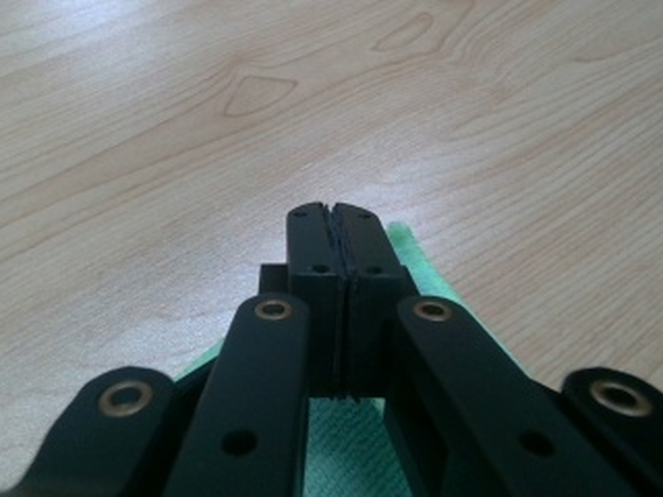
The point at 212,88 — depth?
159 mm
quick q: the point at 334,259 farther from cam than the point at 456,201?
no
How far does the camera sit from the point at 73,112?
144 mm
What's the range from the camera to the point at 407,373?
76 mm
